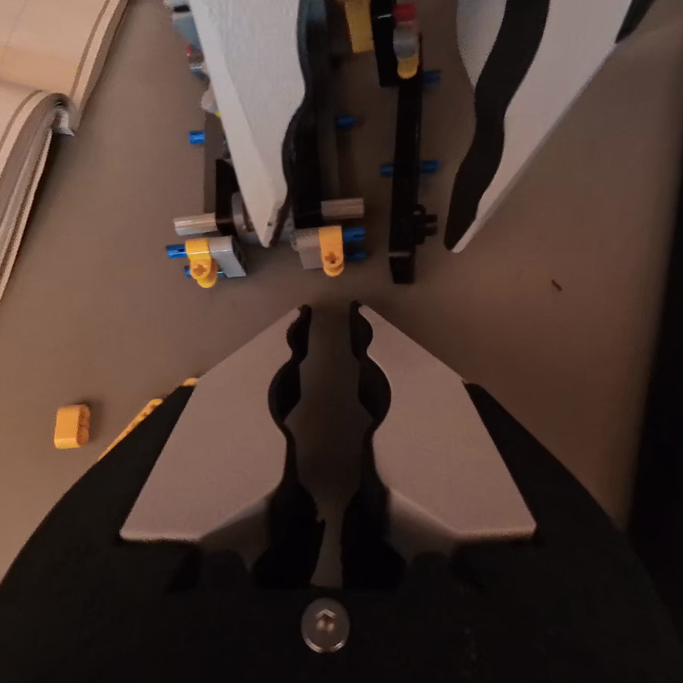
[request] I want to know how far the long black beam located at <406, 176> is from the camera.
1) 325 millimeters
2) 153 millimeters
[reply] 2) 153 millimeters
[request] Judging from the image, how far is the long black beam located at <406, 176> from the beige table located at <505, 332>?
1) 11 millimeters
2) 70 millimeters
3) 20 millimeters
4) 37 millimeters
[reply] 2) 70 millimeters
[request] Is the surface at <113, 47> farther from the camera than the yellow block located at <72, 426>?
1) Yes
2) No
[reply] 1) Yes
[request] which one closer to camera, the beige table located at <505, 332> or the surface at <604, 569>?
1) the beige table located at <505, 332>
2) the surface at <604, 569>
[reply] 2) the surface at <604, 569>
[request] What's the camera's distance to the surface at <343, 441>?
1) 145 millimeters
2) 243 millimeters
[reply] 1) 145 millimeters
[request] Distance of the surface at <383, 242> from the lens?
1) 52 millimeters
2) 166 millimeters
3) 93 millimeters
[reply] 2) 166 millimeters
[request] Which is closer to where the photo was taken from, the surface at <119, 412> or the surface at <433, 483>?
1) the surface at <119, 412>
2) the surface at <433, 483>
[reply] 2) the surface at <433, 483>
